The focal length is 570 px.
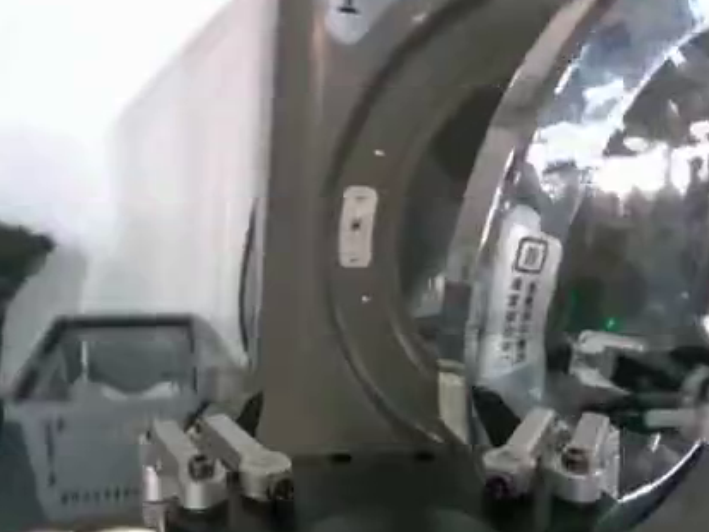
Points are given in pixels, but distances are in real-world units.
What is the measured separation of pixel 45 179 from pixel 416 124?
0.858 metres

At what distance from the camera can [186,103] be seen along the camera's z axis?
1.126 m

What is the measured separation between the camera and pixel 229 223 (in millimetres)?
1209

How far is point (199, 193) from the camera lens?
117.8 cm

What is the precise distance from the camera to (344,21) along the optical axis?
506 millimetres

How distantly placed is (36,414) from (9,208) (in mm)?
501

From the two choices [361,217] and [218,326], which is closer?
[361,217]

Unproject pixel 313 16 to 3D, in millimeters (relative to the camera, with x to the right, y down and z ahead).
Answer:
(-37, -223, 505)

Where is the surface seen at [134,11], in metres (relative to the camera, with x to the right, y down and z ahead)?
(-0.418, -0.485, 1.064)

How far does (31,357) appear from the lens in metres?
0.951

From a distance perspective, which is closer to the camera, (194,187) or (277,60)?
(277,60)

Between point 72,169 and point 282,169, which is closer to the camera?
point 282,169

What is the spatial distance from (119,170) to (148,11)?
12.25 inches

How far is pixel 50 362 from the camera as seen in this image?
38.61 inches

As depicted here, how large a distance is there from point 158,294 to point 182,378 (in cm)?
19.1

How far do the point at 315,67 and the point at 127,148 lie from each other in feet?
2.414

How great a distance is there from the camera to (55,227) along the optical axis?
1125 mm

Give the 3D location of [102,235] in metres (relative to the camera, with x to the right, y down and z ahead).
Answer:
(-0.520, -0.062, 1.154)

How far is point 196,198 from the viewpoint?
1178 mm

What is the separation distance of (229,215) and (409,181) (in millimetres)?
715

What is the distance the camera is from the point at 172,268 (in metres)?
1.214
